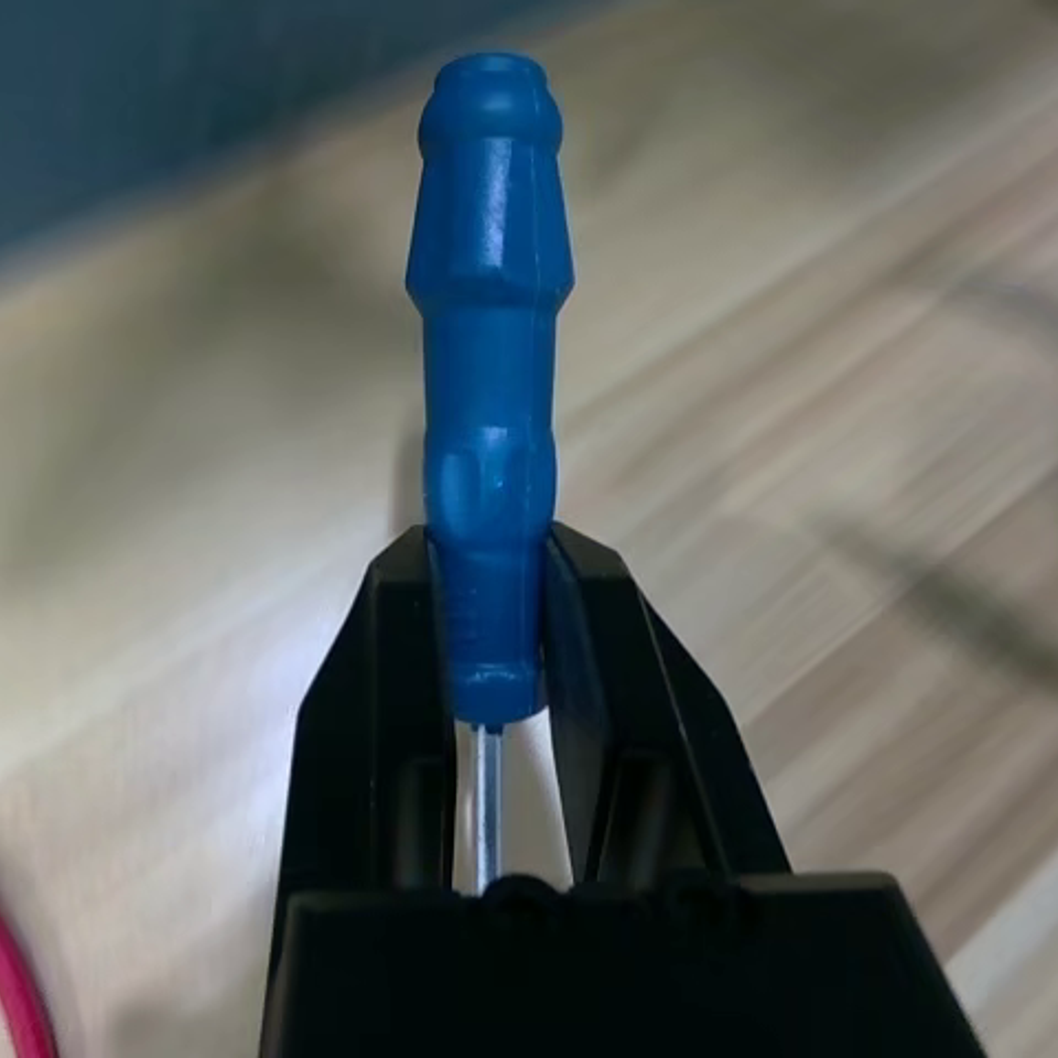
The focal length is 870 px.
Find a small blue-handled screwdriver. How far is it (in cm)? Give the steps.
Position in the image: (490, 276)
Edges: (425, 465), (555, 475)
Size in pixels = √((555 − 425)² + (475 − 465)²) = 130 px
True size ≈ 1.8 cm
Distance from the camera = focal length × true size ÷ size in pixels = 870 × 1.8 ÷ 130 = 12.0 cm
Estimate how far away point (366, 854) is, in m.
0.07
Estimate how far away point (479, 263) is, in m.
0.11
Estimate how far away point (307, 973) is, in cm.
5.6
